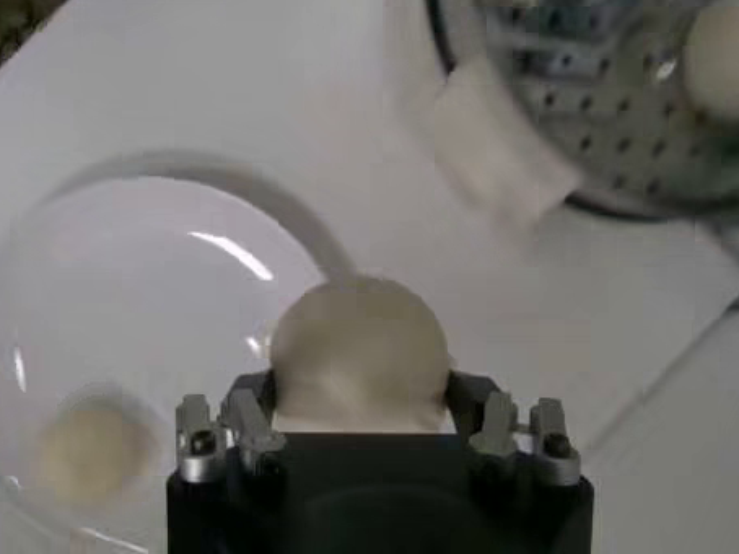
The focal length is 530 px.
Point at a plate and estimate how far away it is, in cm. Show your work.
Position in the image: (137, 285)
Edge pixels: (16, 502), (204, 186)
Size in pixels = √((204 − 16)² + (502 − 186)²) = 368 px
Physical size ≈ 31.2 cm
Distance from the camera = focal length × physical size ÷ size in pixels = 530 × 31.2 ÷ 368 = 44.9 cm
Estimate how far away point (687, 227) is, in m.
0.50
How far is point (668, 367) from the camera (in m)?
0.52
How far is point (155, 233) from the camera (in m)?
0.44
